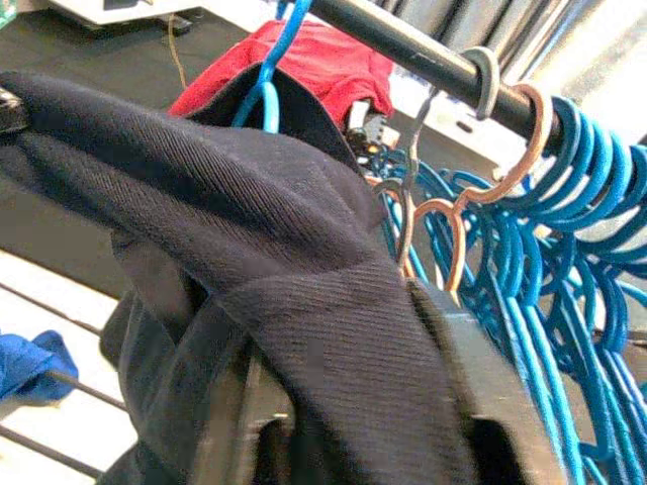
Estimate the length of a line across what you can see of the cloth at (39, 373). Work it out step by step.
Actual size ≈ 12.7 cm
Endpoints: (39, 335), (39, 402)
Size in the image = 402 − 335 = 67 px
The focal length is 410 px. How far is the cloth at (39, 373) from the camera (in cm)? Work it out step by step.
Depth = focal length × actual size ÷ size in the image = 410 × 12.7 ÷ 67 = 77.7 cm
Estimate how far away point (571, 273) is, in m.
0.22
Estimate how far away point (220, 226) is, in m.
0.08
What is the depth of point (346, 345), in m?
0.07
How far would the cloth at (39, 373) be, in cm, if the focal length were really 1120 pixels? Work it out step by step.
Depth = focal length × actual size ÷ size in the image = 1120 × 12.7 ÷ 67 = 212.3 cm
